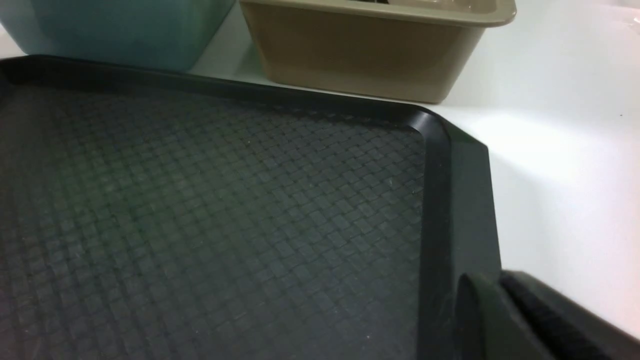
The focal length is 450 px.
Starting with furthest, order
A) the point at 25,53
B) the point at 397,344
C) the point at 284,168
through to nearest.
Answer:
the point at 25,53
the point at 284,168
the point at 397,344

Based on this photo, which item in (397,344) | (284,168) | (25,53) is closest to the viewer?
(397,344)

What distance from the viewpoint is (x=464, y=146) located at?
0.313 metres

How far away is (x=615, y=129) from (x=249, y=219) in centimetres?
31.9

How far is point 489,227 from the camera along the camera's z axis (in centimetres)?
25.8

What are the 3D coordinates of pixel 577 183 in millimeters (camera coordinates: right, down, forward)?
(184, -3, 337)

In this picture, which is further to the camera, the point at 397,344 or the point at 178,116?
the point at 178,116

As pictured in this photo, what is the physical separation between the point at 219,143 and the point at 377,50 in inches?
5.76

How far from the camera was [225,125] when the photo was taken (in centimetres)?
36.8

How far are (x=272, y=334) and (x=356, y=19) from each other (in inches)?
9.26

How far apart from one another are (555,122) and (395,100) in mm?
138

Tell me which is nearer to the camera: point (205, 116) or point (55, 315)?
point (55, 315)

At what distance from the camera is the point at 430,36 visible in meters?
0.345

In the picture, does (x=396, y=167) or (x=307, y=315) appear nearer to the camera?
(x=307, y=315)

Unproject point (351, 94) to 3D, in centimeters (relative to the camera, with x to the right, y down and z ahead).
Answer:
(2.0, -8.7, 41.7)

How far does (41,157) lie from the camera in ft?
1.086

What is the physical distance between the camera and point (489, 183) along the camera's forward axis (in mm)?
287

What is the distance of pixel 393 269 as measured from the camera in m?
0.269

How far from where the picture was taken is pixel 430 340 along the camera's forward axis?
230mm

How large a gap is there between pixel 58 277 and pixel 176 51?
23.0 cm

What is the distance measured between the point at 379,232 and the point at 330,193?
47 millimetres

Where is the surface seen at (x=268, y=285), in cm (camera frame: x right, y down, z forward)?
(-3.4, 5.5, 25.7)

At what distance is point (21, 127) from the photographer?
356 mm
